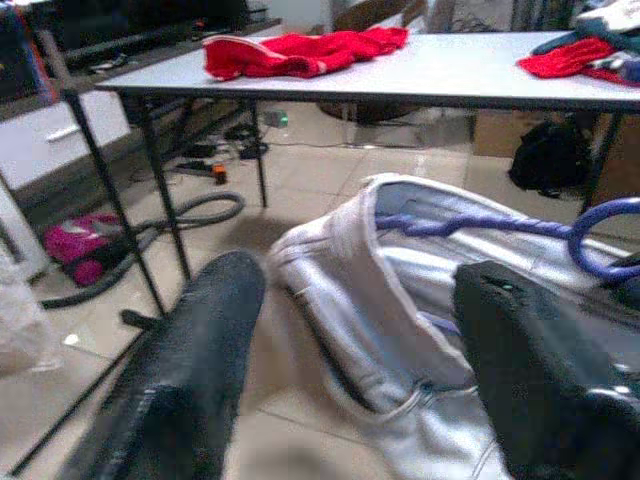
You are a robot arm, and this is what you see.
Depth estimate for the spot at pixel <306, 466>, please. Around 85.8 cm.
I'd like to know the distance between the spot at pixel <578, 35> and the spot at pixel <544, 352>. Around 101.2 cm.
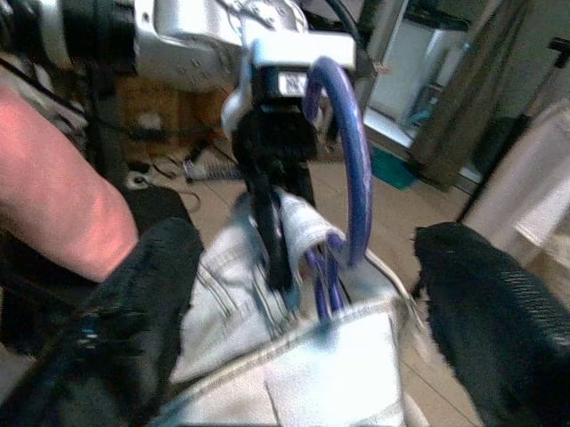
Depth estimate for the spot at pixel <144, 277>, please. Around 7.0 cm.
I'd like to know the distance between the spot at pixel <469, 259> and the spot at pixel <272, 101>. Around 14.1 cm.
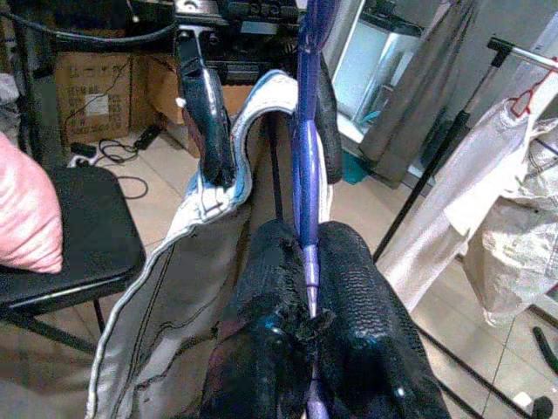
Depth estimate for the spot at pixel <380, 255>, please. Around 107.8 cm.
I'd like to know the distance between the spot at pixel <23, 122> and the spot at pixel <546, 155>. Around 140.2 cm.
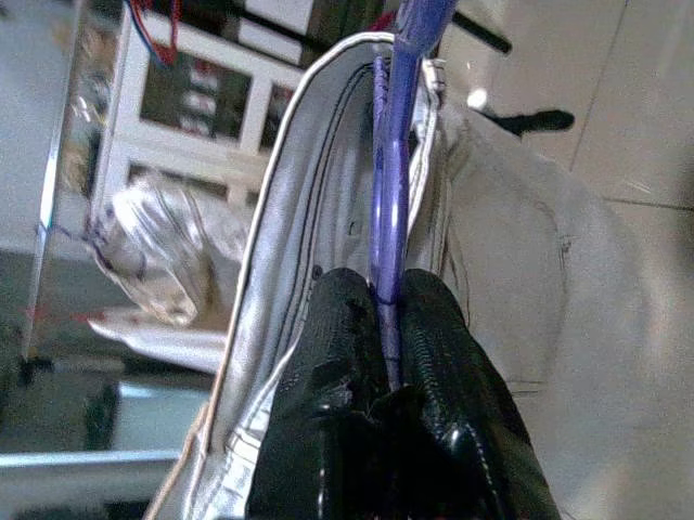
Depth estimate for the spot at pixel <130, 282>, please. Around 82.5 cm.
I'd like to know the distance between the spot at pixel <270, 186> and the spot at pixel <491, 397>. Around 11.3 cm.
